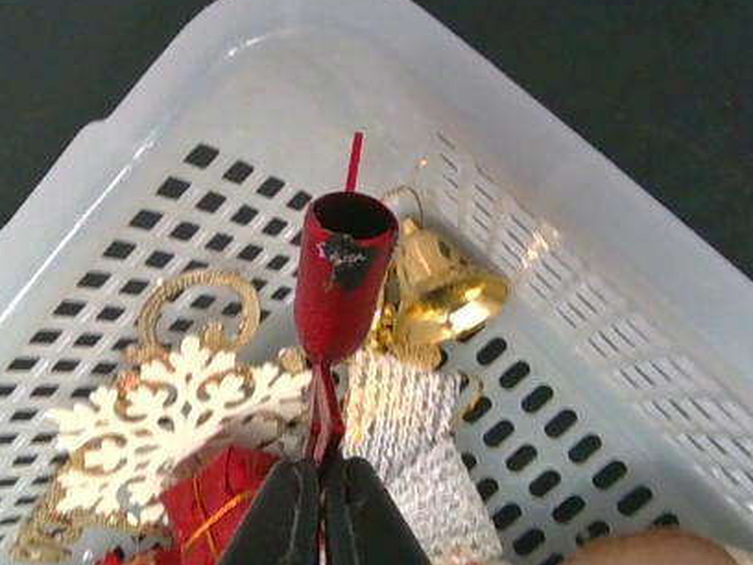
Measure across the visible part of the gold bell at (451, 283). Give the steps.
Physical size ≈ 3.0 cm
Endpoints: (395, 282), (506, 285)
Size in the image = √((506 - 395)² + (285 - 282)²) = 111 px
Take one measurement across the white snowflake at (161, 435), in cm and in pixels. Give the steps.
Physical size ≈ 7.3 cm
Endpoints: (63, 487), (284, 371)
Size in the image = √((284 - 63)² + (487 - 371)²) = 250 px
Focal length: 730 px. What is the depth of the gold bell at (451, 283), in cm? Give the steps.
Distance from the camera = focal length · physical size / size in the image = 730 · 3.0 / 111 = 19.7 cm
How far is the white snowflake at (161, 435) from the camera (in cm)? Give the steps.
Distance from the camera = focal length · physical size / size in the image = 730 · 7.3 / 250 = 21.3 cm
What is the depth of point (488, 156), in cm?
13.2
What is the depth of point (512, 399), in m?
0.215
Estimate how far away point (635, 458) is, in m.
0.199
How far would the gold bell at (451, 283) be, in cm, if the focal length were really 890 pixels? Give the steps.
Distance from the camera = focal length · physical size / size in the image = 890 · 3.0 / 111 = 24.1 cm
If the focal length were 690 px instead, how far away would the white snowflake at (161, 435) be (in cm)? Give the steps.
Distance from the camera = focal length · physical size / size in the image = 690 · 7.3 / 250 = 20.1 cm
